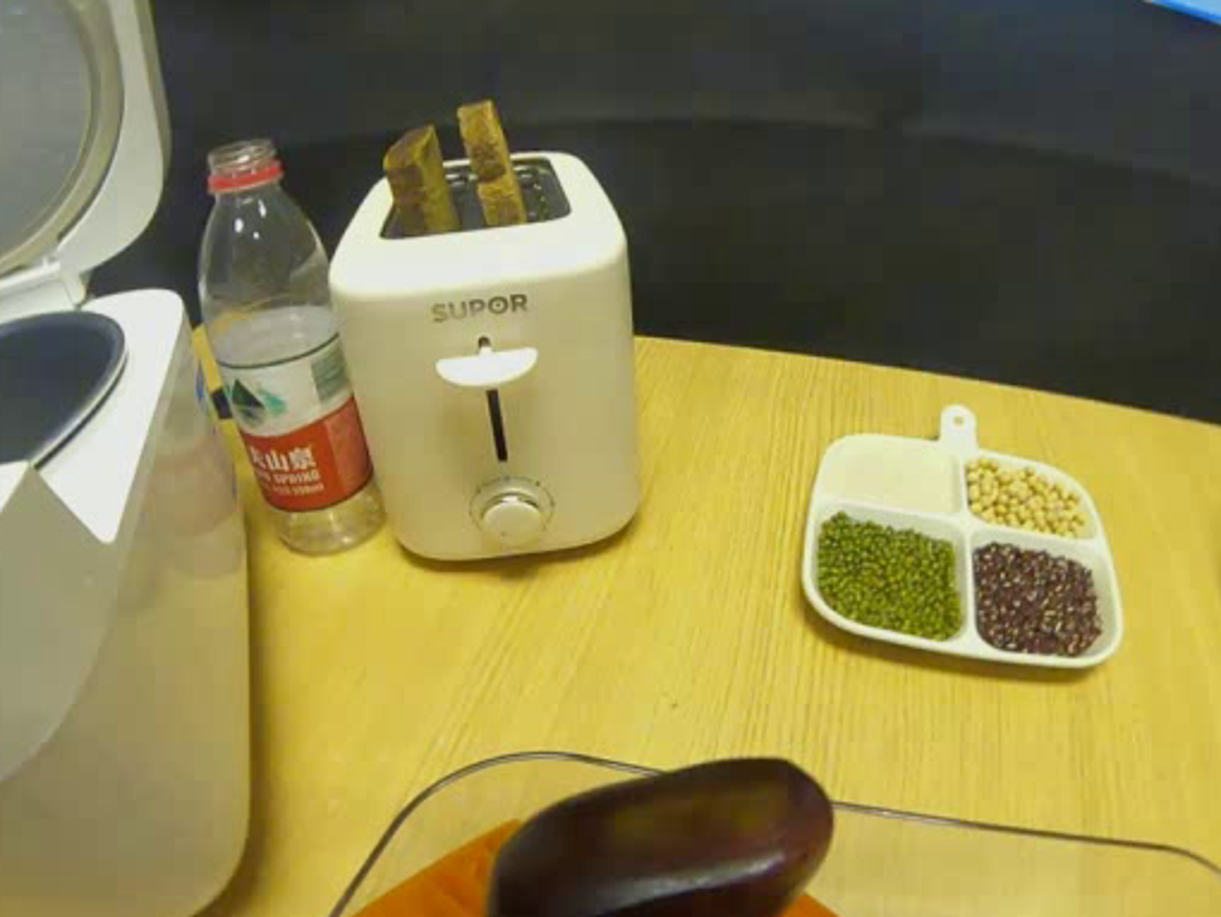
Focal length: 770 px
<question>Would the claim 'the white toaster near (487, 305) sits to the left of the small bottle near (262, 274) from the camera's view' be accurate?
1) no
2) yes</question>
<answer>1</answer>
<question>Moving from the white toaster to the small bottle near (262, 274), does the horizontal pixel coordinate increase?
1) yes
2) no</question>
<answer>2</answer>
